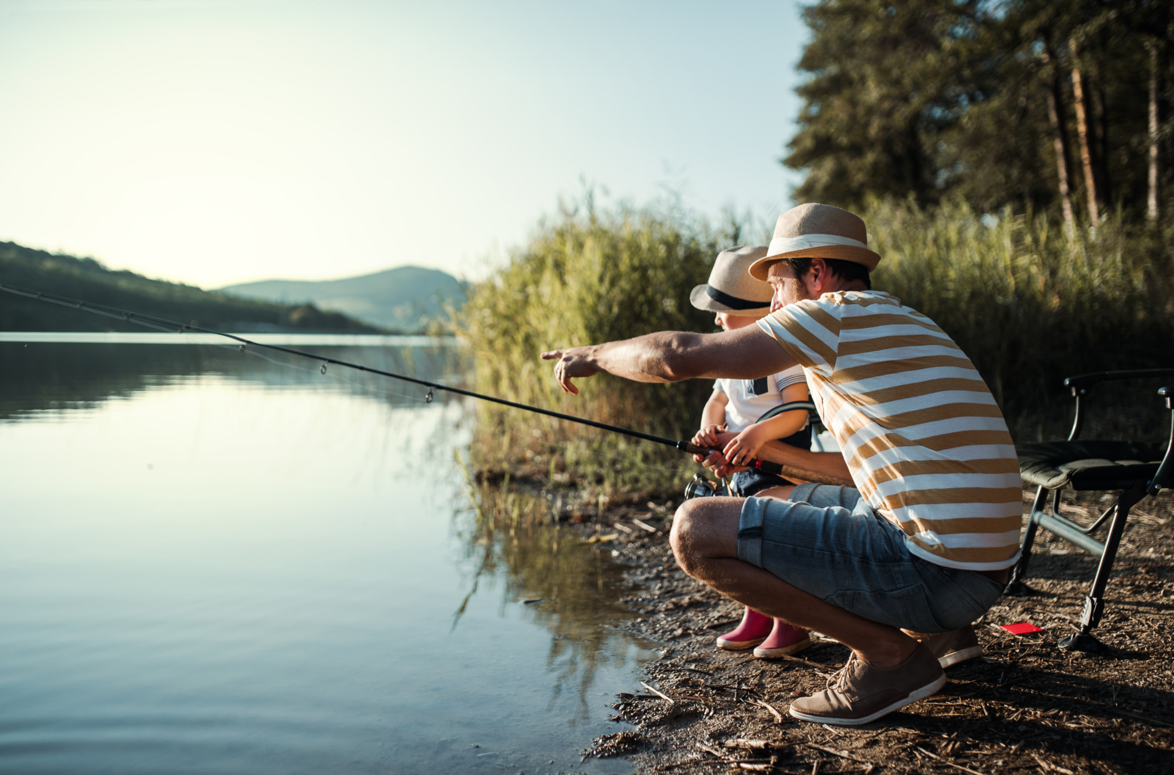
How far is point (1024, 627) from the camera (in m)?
2.71
